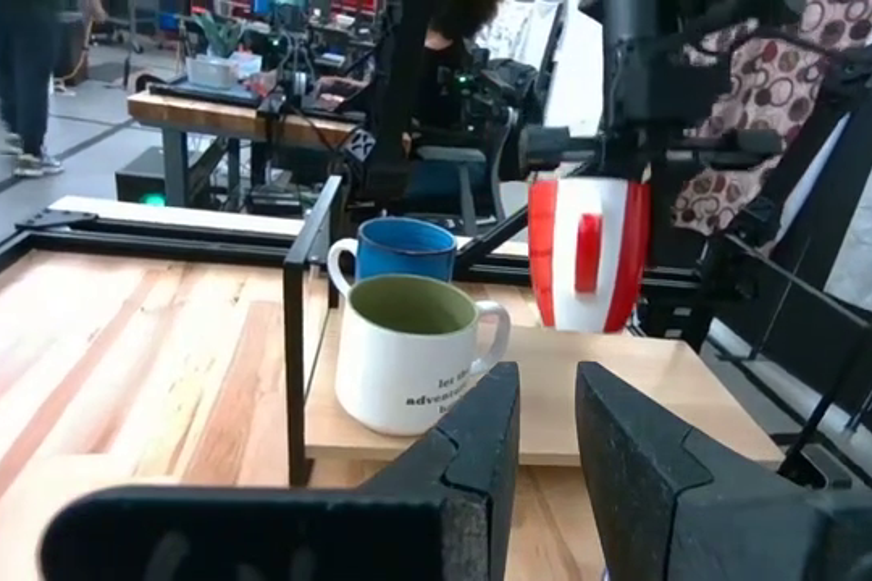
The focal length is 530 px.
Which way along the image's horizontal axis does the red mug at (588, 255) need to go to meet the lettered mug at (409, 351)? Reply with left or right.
left
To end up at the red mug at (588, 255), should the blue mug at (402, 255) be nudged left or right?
right
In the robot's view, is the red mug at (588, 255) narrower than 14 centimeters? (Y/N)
Y
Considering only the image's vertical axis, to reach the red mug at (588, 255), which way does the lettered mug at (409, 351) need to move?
up
